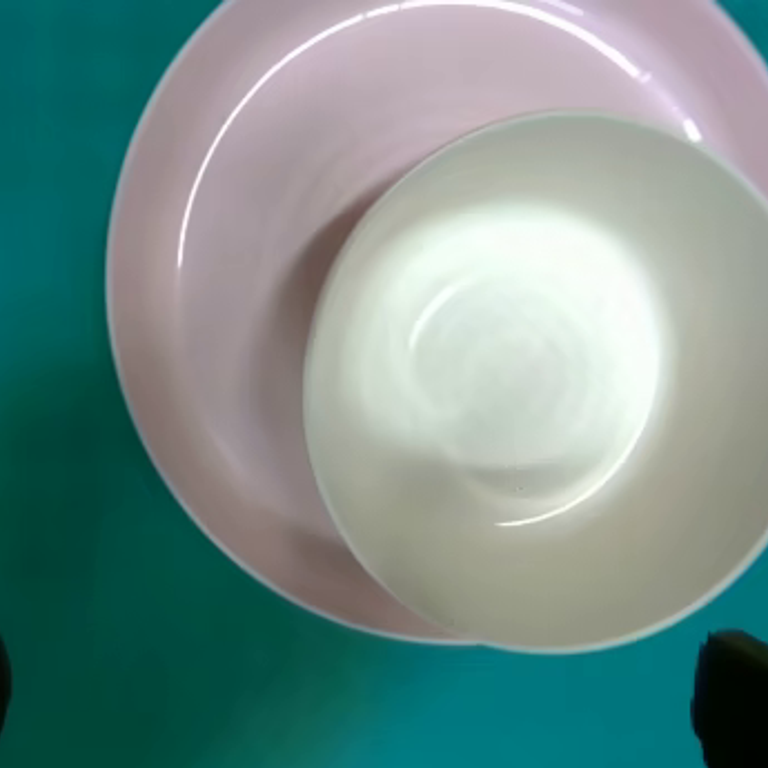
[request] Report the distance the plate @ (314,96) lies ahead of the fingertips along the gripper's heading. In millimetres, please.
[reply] 131
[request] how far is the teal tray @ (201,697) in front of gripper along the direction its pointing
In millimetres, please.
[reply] 79
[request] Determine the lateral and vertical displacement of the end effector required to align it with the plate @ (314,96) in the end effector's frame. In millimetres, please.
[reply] 9 to the left; 61 up
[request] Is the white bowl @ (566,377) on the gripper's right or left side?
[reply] right
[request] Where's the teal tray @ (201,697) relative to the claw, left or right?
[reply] left
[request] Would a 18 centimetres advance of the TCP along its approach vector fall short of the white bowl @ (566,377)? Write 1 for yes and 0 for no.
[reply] 0
